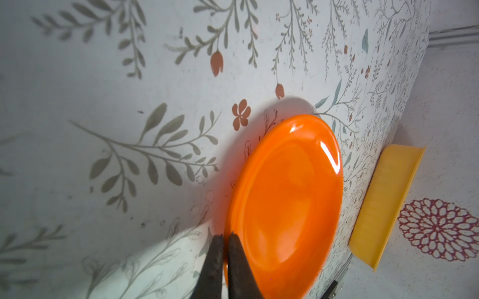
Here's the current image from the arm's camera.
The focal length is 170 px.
Tell me the sideways offset of the orange plate @ (285, 206) relative to the end effector.
=> The lateral move that lines the hand up with the orange plate @ (285, 206) is 5.4cm to the right.
If the end effector travels 6.2cm straight along where it's pointed, does it stop short of the orange plate @ (285, 206)? True or false?
=> false
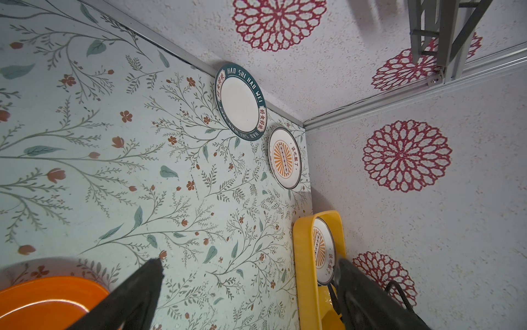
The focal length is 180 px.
Tell me the sideways offset of the orange plate @ (48, 303) relative to the end effector.
=> The lateral move that lines the hand up with the orange plate @ (48, 303) is 20.5cm to the left.
If the end effector travels 10cm straight along where it's pointed, does it stop short of the orange plate @ (48, 303)? True or false?
=> false
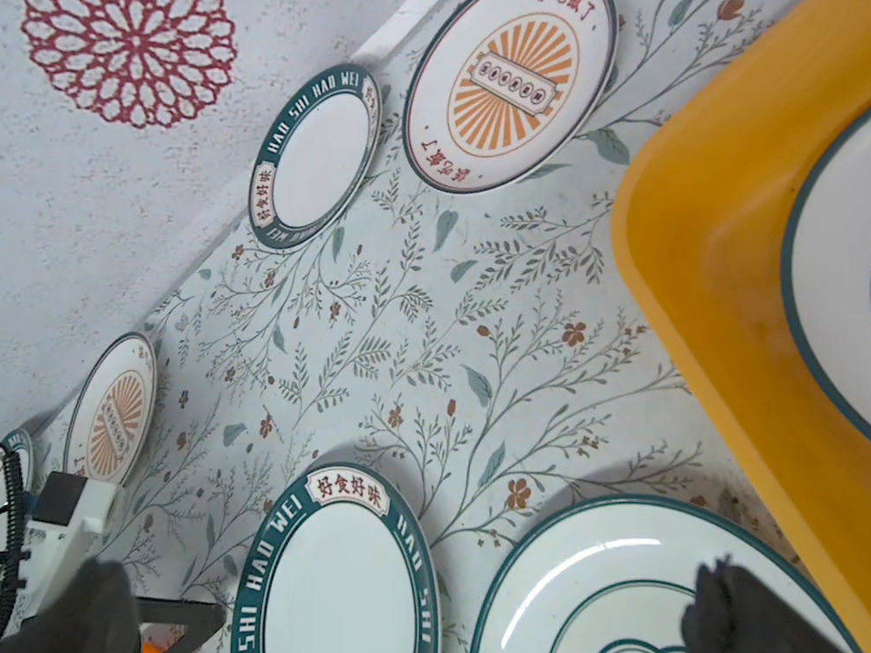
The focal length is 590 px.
Tell me the sideways offset of the teal-rimmed white plate @ (334, 613) relative to the end effector.
=> The lateral move that lines the hand up with the teal-rimmed white plate @ (334, 613) is 5.6cm to the left.
If the end effector travels 30cm straight along where it's pointed, does it stop short of the teal-rimmed white plate @ (334, 613)? True or false?
=> false
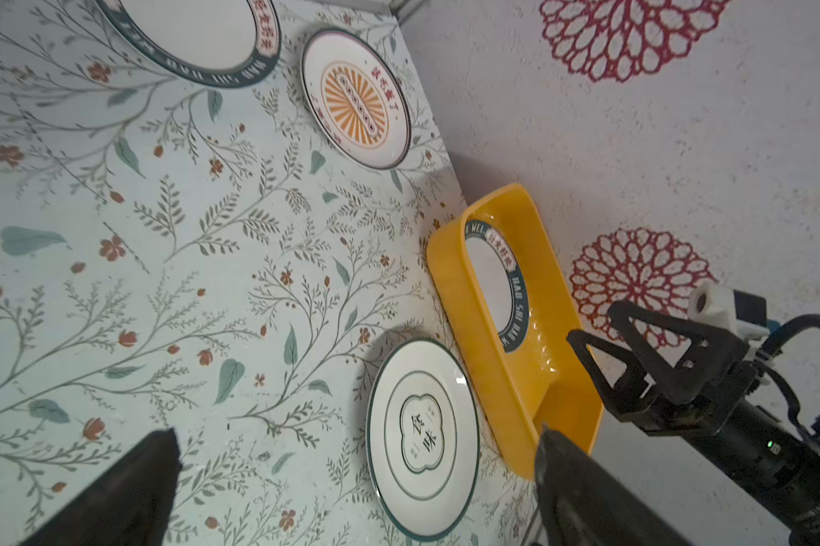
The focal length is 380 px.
Tell me the sideways offset of the orange sunburst @ (355, 103) relative to the end effector.
=> The lateral move that lines the hand up with the orange sunburst @ (355, 103) is 0.6cm to the right.
If the end effector travels 71cm straight along where it's pointed, does it stop short of the orange sunburst @ (355, 103)? True or false?
=> false
